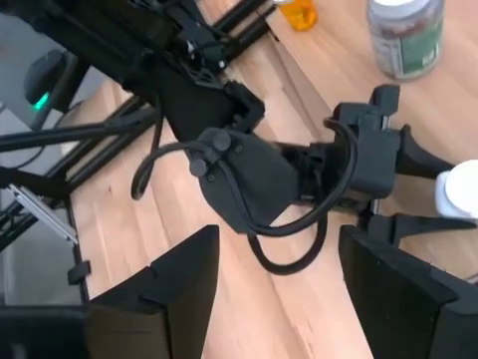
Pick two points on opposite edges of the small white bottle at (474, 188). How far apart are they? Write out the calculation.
Real span ≈ 4.7 cm
Opposite edges: (474, 160), (474, 220)
Span in the image = 220 − 160 = 60 px
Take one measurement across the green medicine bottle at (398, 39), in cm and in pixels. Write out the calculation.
Real span ≈ 5.9 cm
Opposite edges: (371, 39), (440, 39)
Span in the image = 440 − 371 = 69 px
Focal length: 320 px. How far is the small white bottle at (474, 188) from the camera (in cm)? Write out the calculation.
Depth = focal length × real span ÷ span in the image = 320 × 4.7 ÷ 60 = 25.1 cm
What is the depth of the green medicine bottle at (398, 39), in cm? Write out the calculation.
Depth = focal length × real span ÷ span in the image = 320 × 5.9 ÷ 69 = 27.4 cm
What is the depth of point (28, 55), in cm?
71.5
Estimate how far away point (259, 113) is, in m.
0.27
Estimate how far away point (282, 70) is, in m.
0.48
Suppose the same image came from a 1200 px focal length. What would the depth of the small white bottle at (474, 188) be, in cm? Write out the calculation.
Depth = focal length × real span ÷ span in the image = 1200 × 4.7 ÷ 60 = 94.0 cm
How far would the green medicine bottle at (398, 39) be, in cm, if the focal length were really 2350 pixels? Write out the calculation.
Depth = focal length × real span ÷ span in the image = 2350 × 5.9 ÷ 69 = 200.9 cm
